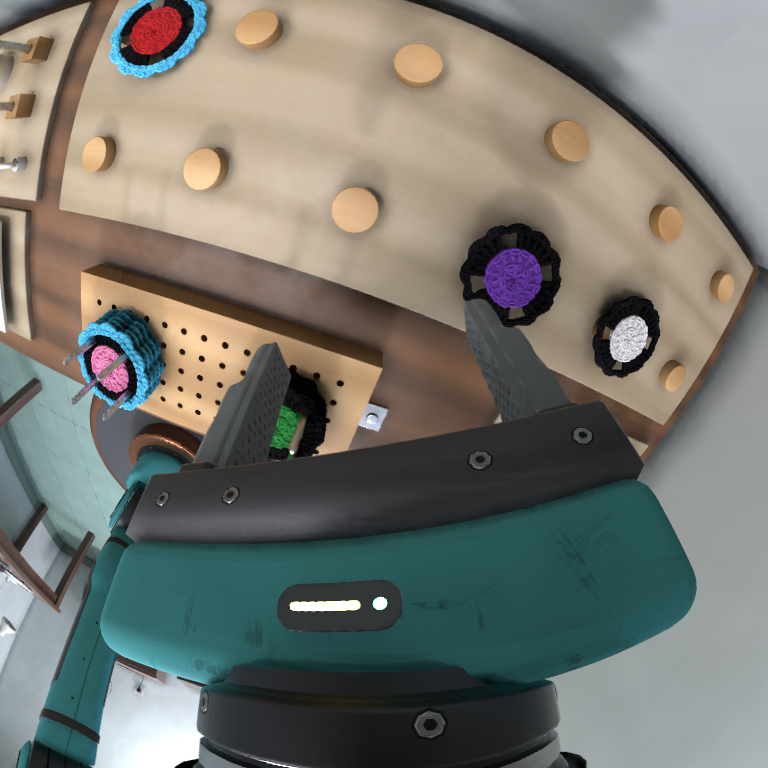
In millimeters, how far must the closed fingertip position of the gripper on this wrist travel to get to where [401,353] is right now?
101

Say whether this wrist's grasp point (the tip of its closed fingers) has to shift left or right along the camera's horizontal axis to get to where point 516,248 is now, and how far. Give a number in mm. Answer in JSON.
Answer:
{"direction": "right", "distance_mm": 85}

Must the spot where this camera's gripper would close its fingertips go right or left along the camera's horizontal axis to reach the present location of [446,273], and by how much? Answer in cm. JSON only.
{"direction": "right", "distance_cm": 4.6}

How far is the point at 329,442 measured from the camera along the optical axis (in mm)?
262

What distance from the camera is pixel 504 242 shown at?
19.9cm

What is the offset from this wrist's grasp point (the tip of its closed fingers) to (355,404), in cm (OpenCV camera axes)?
(-1.5, 3.4, 9.2)

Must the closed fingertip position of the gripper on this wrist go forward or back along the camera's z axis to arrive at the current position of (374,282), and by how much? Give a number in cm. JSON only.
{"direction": "forward", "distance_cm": 6.3}

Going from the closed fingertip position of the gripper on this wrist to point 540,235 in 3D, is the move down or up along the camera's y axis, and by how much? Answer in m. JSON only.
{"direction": "up", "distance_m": 0.071}

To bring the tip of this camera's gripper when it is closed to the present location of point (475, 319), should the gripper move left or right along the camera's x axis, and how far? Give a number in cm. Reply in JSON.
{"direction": "right", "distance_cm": 4.0}

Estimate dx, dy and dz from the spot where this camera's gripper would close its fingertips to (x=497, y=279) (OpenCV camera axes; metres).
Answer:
(0.074, -0.044, 0.044)

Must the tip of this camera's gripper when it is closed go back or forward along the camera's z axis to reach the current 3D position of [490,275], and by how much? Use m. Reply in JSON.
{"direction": "forward", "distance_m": 0.043}

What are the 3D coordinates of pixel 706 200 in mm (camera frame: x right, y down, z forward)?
(275, -157, 170)

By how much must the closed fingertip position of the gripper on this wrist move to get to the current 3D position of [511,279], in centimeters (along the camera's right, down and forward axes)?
(8.4, -4.5, 4.4)

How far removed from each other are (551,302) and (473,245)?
0.214 ft

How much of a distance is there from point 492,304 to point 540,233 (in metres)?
0.055

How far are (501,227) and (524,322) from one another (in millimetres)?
64

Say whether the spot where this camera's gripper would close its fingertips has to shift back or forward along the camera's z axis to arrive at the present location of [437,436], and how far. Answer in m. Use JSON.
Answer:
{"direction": "back", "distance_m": 0.085}

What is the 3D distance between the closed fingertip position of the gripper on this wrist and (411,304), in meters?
0.081

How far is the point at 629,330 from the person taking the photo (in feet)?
0.686

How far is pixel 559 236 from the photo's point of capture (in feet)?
0.638
